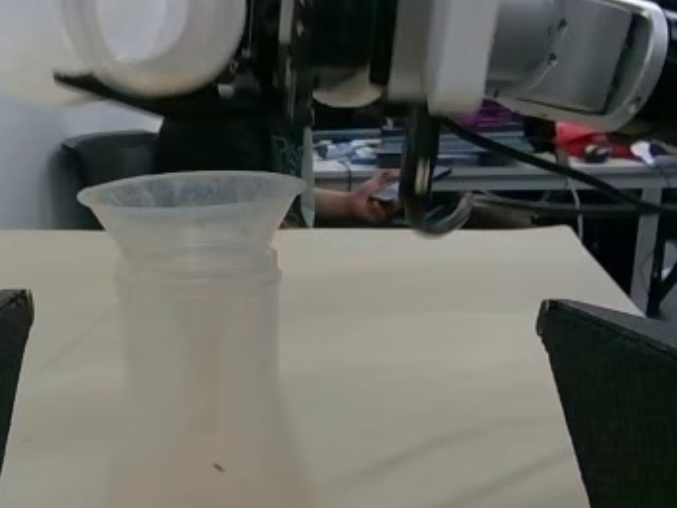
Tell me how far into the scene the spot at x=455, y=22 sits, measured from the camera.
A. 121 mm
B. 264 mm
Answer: B. 264 mm
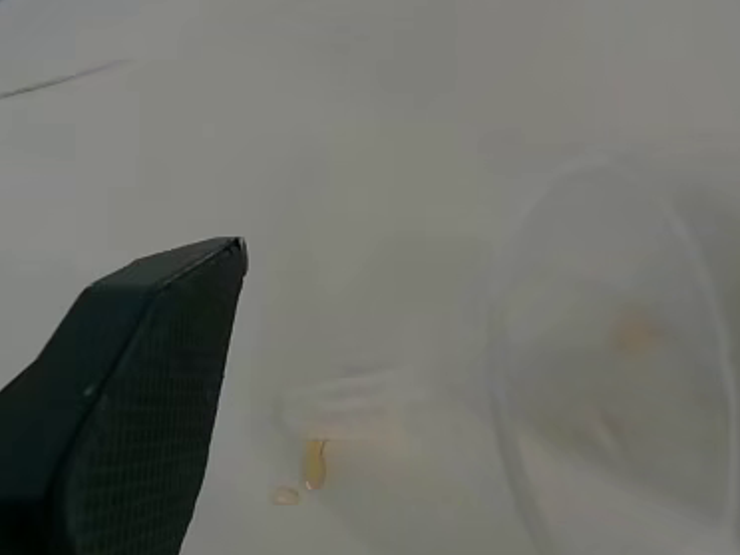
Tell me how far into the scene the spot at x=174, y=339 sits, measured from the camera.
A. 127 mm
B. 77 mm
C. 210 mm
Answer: B. 77 mm
